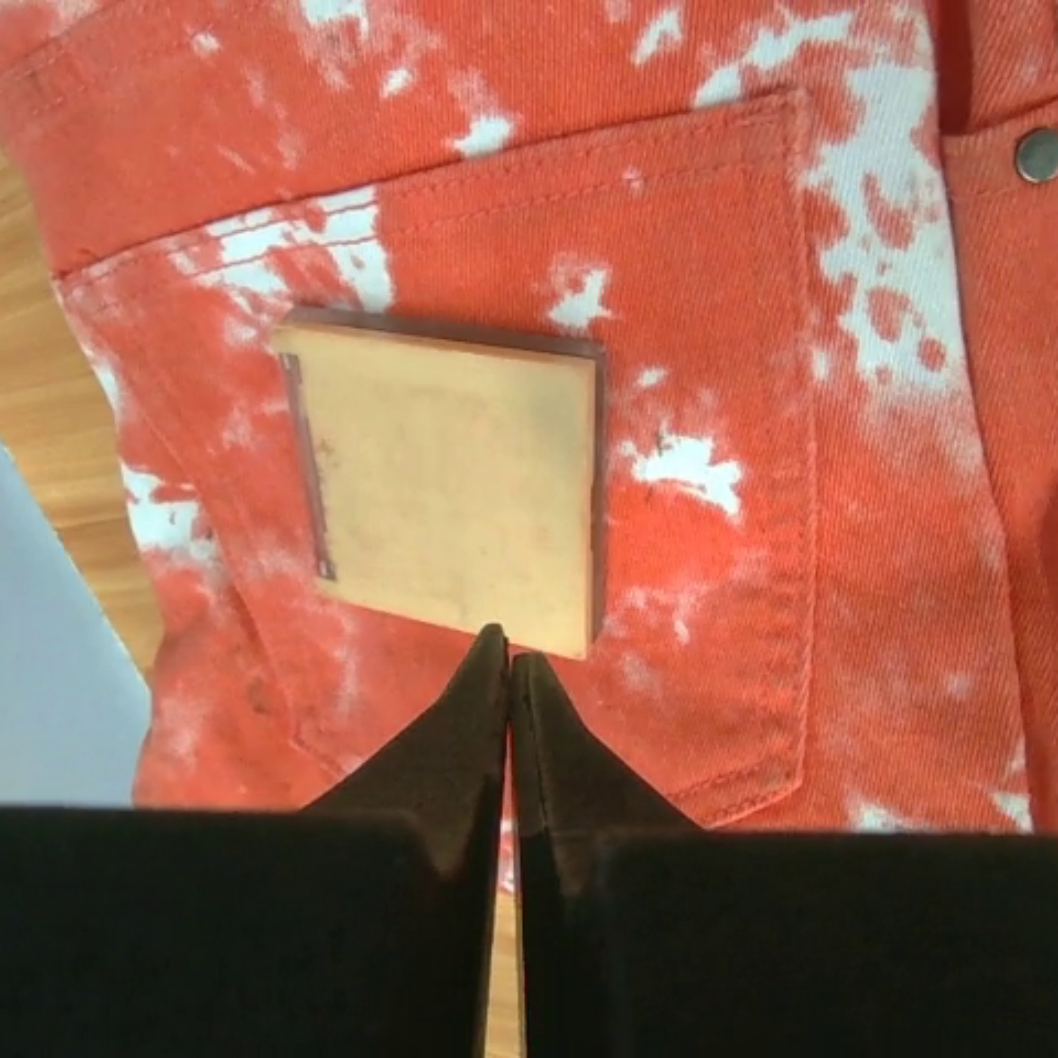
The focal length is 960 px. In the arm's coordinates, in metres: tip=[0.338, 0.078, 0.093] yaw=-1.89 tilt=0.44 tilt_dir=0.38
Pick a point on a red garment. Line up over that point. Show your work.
Red garment: at (1021, 417)
Spot straight below the gripper: (585, 527)
Error right in the picture ≈ 0.071 m
Error up in the picture ≈ 0.030 m
Picture right, in the arm's axes = (cos(yaw), sin(yaw)) = (cos(-1.89), sin(-1.89)) = (-0.314, -0.949)
Picture up, in the arm's axes = (-sin(yaw), cos(yaw)) = (0.949, -0.314)
Move = error right * picture right + error up * picture up = 0.071 * (-0.314, -0.949) + 0.030 * (0.949, -0.314) = (0.006, -0.077) m
Goal = tip + move = (0.338, 0.078) + (0.006, -0.077) = (0.344, 0.001) m
Length of the move = sqrt(0.006^2 + (-0.077)^2) = 0.077 m
Lined up before the move (within 0.02 m)? 0.077 >= 0.02, so no
